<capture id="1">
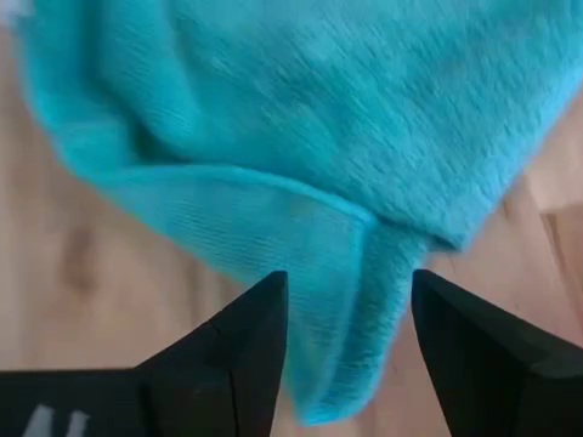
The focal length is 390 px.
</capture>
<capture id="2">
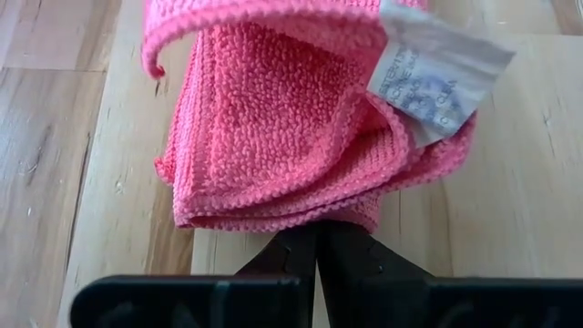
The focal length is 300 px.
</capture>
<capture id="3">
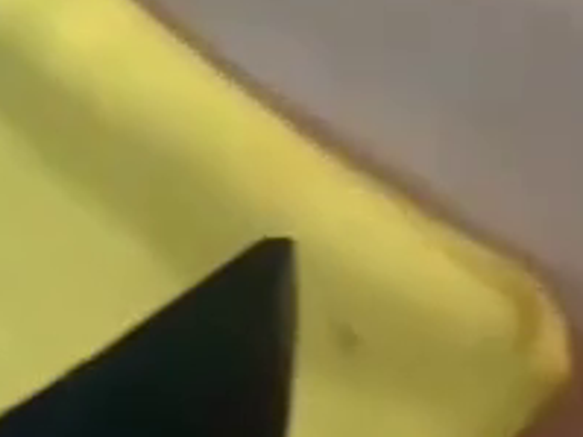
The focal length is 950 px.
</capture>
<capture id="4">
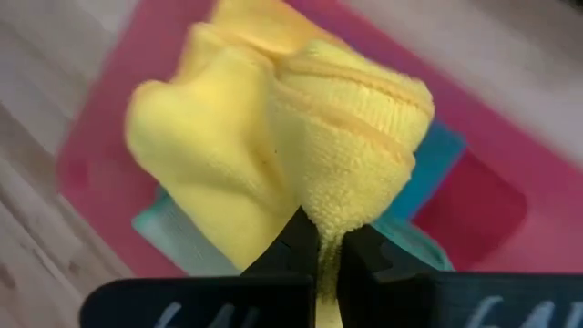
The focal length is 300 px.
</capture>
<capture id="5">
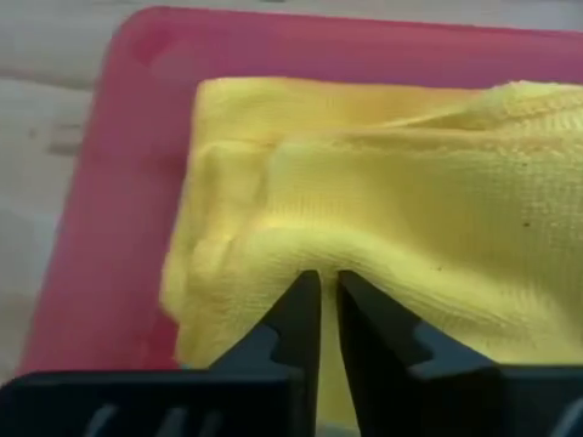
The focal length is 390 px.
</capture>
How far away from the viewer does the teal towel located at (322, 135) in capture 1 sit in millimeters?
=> 163
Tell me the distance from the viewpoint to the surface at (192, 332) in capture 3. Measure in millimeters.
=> 82
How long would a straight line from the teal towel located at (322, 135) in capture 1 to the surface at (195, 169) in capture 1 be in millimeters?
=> 56
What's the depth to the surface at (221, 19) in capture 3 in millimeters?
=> 232
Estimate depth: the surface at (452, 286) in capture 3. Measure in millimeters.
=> 200
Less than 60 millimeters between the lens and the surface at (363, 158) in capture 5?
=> no
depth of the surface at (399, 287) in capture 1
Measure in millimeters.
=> 145
